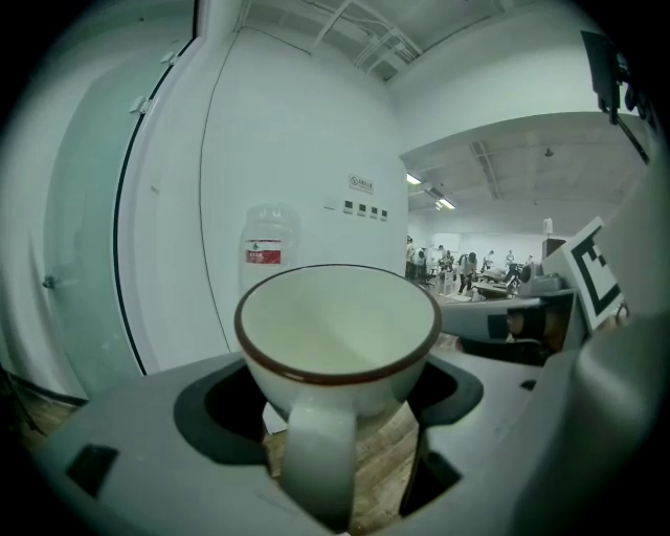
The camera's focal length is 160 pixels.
Operator: Is it more than 1.9 m from the camera to the point at (355, 123)? Answer yes or no.
Robot: No.
Operator: How far does the point at (351, 134) lie from the point of view of this shot? (in m) Reply in plain English.
Robot: From the viewpoint of this photo, the point at (351, 134) is 1.050 m away.
Operator: So is the point at (465, 222) further from the camera than 9.1 m, would you say? Answer yes or no.
Robot: No.
